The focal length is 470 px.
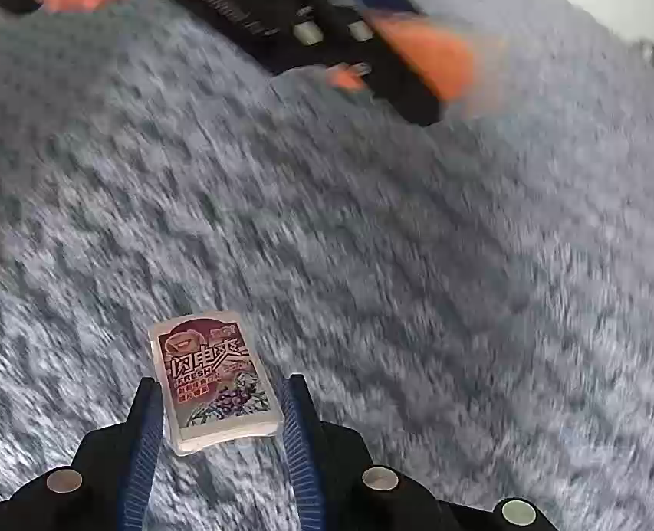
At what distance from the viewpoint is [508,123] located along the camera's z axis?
0.25 meters

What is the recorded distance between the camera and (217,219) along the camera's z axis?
0.673 feet

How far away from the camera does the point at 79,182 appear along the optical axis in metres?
0.22

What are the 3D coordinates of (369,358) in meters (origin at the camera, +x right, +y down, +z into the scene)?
(0.016, 0.034, 0.169)

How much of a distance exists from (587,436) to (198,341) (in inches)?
5.74

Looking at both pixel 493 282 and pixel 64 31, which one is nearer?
pixel 493 282

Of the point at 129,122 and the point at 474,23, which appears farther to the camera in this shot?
the point at 474,23

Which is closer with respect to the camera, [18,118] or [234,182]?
[234,182]

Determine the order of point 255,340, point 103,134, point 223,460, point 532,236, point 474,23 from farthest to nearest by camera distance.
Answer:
point 474,23 → point 103,134 → point 532,236 → point 255,340 → point 223,460

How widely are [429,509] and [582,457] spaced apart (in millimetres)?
114

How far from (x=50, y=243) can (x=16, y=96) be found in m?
0.17

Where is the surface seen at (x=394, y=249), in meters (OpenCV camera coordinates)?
(0.029, -0.007, 0.197)

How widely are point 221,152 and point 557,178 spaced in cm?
17.6

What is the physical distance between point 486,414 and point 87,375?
0.496 ft

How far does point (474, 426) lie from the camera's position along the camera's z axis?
15.5 cm

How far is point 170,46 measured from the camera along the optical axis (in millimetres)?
298

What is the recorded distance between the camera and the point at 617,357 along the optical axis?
0.17m

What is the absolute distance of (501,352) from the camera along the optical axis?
0.17 m

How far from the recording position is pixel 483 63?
281 mm

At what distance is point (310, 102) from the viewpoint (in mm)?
253

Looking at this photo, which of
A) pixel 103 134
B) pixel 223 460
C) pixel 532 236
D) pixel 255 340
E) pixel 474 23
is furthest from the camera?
pixel 474 23

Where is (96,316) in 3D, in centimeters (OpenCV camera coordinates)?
(-9.4, 2.1, 17.6)

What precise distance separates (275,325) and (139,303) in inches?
2.26
